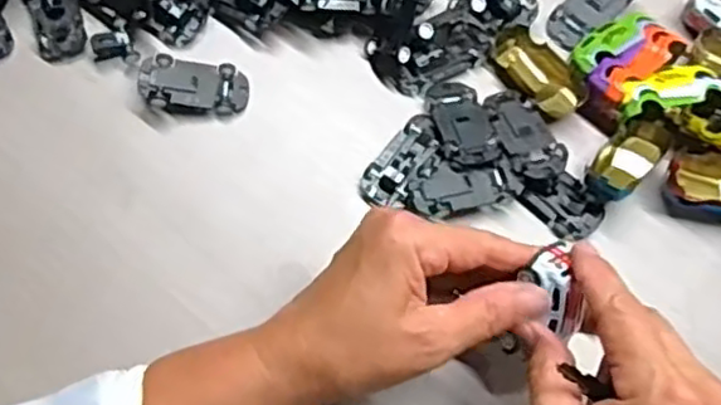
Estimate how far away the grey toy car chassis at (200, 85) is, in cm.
46.6
